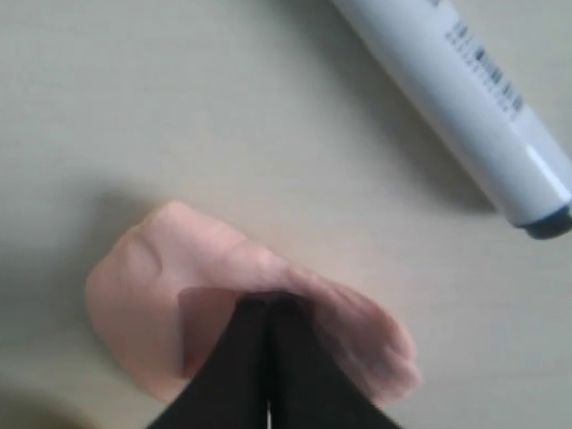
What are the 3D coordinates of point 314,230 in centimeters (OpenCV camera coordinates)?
(0.7, 0.4, 12.5)

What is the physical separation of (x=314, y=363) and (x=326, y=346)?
33 mm

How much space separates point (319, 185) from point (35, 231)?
0.240 ft

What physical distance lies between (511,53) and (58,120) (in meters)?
0.10

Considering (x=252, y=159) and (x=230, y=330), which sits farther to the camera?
(x=252, y=159)

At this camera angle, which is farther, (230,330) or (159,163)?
(159,163)

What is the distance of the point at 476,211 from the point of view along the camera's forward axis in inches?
4.73

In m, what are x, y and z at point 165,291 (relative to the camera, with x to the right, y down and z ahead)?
(-0.027, 0.017, 0.121)

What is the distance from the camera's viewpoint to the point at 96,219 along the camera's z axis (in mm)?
131

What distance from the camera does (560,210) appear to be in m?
0.10

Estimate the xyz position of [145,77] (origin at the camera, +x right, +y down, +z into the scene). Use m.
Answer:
(-0.031, -0.031, 0.117)

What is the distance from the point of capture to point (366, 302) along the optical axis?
118 mm

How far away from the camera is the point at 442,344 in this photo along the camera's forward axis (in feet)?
0.43

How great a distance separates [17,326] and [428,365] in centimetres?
10.9

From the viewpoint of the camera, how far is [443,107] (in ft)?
0.33

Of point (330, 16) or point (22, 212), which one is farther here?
point (22, 212)

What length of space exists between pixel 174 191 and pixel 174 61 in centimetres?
3.0

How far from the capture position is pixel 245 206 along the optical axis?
125 millimetres

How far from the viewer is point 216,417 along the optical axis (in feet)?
0.24

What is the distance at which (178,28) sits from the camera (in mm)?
112
